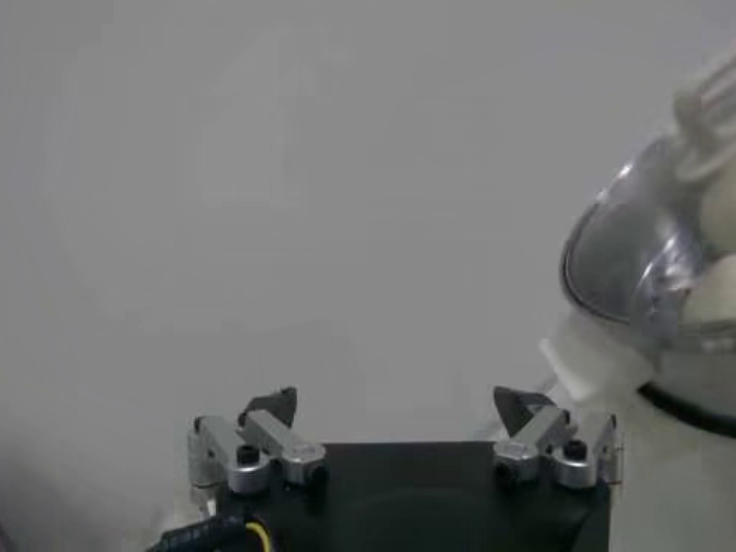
**How much distance separates the camera from the cover at x=622, y=261 (m)? Tell me briefly.**
Roughly 0.372 metres from the viewpoint.

**Would you say the surface at x=708, y=330 is behind the surface at x=474, y=165, depth-wise, from the camera's view? Reply YES or NO.**
NO

**What's the 3D distance the cover at x=622, y=261 to the surface at x=227, y=252 (m)? Tell me briefly.**
Straight line: 0.442 metres.

**Let me know the depth of the surface at x=394, y=426. Answer in m. Answer in a sentence.**
I'd estimate 0.658 metres.

**What's the camera's distance to the surface at x=315, y=245 (m)? Tell me briefly.**
Depth: 0.604 metres.

**The surface at x=315, y=245 and the surface at x=41, y=171: distance (m)? Tell me briefly.**
Somewhere around 0.351 metres.

**What is the direct line distance between the surface at x=708, y=330 and the surface at x=359, y=285 (m)? Tell me briefly.**
~0.441 metres

**If I'm looking through this camera, how far away is the surface at x=41, y=171 (m)? Tell me briefly.**
0.605 metres from the camera.

